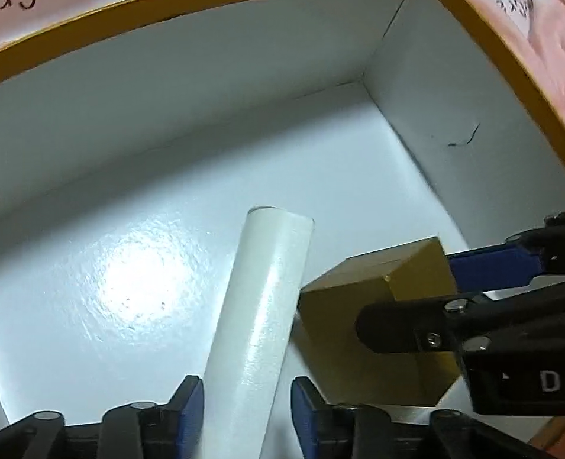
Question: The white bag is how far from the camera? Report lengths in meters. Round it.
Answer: Not found.

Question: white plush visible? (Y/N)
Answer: N.

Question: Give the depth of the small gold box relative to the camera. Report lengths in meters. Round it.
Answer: 0.19

